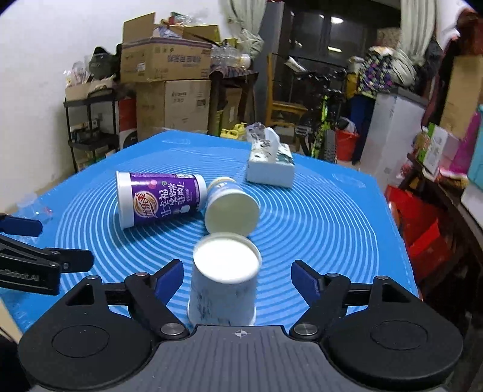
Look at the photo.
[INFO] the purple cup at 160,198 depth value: 10.9 in
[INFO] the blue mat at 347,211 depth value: 15.6 in
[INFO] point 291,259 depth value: 11.1 in
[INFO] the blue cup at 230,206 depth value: 10.7 in
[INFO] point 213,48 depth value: 43.8 in
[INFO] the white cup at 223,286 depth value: 5.9 in
